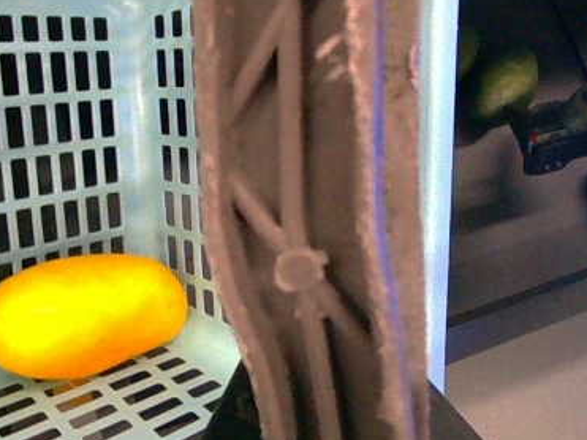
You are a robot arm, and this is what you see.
Q1. Q: distance between the surface at (190, 394) and the surface at (21, 132), in cm? Format: JSON
A1. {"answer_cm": 16.0}

Q2. The surface at (62, 352) is how far from the camera, in cm? Format: JSON
A2. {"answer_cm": 30.2}

Q3. Next: the surface at (326, 333) or the surface at (165, 124), which is closer to the camera? Format: JSON
A3. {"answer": "surface at (326, 333)"}

Q4. What's the distance from my viewpoint to the surface at (21, 132), in cm? Format: JSON
A4. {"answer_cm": 31.7}

Q5. Is the surface at (231, 402) less than 4 cm out from the lens? Format: JSON
A5. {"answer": false}

